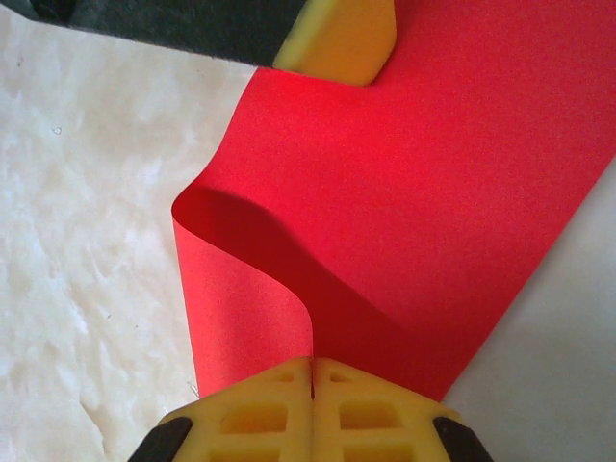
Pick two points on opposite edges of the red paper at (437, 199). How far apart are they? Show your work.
True size ≈ 11.7 cm
Endpoints: (177, 199), (581, 199)
Apparent size = 581 - 177 = 404 px
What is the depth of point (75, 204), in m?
0.17
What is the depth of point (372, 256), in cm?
10.1
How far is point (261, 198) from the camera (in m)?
0.12
